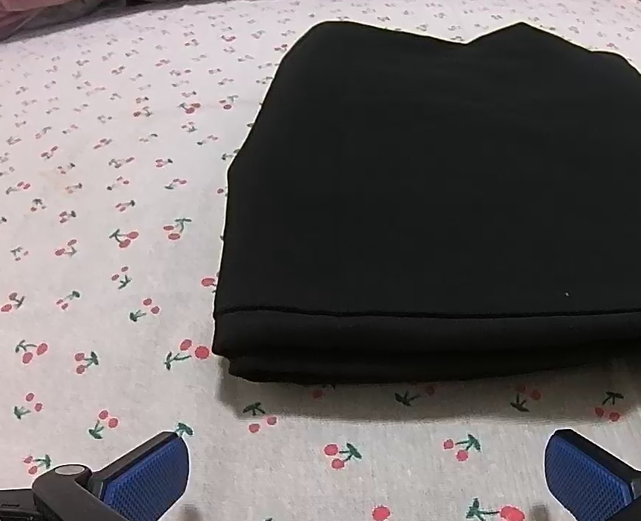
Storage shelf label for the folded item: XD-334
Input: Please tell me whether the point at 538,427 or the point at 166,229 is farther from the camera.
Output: the point at 166,229
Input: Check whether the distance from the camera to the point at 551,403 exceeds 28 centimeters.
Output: no
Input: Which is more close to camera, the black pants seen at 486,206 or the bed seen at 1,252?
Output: the black pants
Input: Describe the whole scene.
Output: A neatly folded black garment or cloth rests on a pale sheet patterned with small red cherries and green leaves. Two dark gripper fingers with blue textured pads reach in from the lower corners. A bit of pinkish and dark material is visible at the top left.
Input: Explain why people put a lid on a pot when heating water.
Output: A lid traps heat, so the water boils sooner.
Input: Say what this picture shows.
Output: A folded piece of black fabric lies on a white cloth with a cherry print, with two blue-padded gripper fingers at the bottom of the view.
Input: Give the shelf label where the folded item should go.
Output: XD-334
